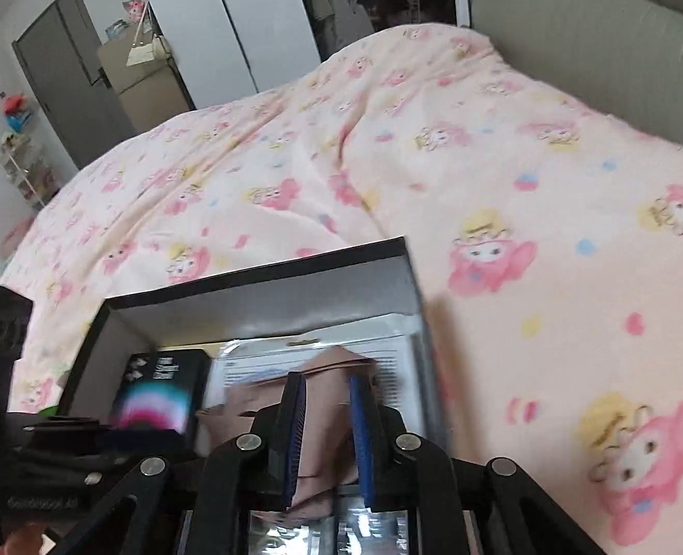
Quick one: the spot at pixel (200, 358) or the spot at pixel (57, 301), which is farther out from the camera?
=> Looking at the spot at pixel (57, 301) and the spot at pixel (200, 358), the one further back is the spot at pixel (57, 301).
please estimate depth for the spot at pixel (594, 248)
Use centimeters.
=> The spot at pixel (594, 248) sits 19.3 cm from the camera.
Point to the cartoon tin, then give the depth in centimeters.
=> I can't see the cartoon tin here.
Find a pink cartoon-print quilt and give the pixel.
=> (486, 178)
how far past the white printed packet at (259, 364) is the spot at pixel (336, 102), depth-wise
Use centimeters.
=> Depth-wise, the spot at pixel (336, 102) exceeds the white printed packet at (259, 364) by 39.3 cm.
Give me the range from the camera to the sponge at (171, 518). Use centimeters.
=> I don't see a sponge.
